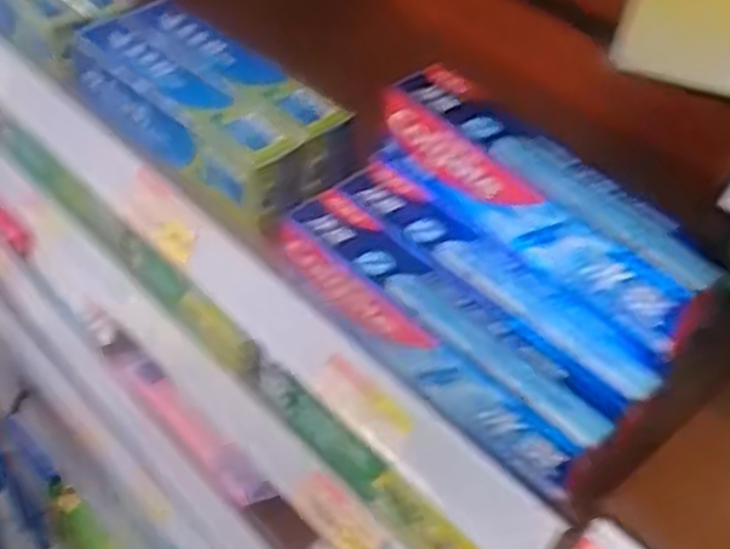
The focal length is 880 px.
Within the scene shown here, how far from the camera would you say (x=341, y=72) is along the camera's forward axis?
3.432 ft

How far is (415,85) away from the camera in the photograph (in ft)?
1.667

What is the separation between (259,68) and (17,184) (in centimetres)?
40.0

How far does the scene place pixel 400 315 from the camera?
453mm

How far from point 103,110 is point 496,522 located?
389 mm

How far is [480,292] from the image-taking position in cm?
45.4

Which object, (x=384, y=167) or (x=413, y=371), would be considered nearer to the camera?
(x=413, y=371)

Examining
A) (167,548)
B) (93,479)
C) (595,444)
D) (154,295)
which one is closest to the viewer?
(595,444)

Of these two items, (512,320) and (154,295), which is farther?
(154,295)

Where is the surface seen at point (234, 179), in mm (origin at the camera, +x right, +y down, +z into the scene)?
(-79, -57, 533)

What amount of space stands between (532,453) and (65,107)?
43.5cm

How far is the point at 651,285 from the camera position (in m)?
0.410

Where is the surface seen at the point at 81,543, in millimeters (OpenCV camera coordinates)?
(-505, 479, 1533)

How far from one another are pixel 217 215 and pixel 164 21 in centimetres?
15.8

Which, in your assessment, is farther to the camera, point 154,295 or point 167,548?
point 167,548

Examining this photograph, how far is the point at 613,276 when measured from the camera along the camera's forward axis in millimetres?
429

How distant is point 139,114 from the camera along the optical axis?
58.4cm

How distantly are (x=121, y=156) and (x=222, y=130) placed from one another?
12.1cm

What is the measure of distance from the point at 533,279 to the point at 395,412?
102 mm

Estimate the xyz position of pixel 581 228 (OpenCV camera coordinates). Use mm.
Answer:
(105, -22, 432)

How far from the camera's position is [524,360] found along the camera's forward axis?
1.395 feet

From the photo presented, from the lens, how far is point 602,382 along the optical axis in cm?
42.6

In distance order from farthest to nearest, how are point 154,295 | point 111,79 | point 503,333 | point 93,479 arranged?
1. point 93,479
2. point 154,295
3. point 111,79
4. point 503,333
